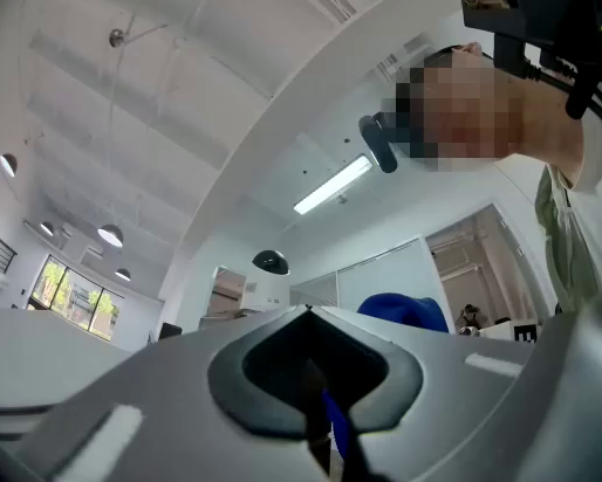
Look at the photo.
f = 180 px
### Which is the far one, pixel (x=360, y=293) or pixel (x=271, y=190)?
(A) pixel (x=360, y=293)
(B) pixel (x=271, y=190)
(B)

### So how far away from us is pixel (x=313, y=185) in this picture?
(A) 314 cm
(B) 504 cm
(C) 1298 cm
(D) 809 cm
(A)

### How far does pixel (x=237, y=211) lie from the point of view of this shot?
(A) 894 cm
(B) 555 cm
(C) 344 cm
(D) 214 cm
(C)

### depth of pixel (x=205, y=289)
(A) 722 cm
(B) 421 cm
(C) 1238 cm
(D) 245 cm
(D)

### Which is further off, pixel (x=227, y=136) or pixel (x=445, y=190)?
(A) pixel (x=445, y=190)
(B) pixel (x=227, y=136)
(B)

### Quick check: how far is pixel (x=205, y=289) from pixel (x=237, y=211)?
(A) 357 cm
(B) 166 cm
(B)

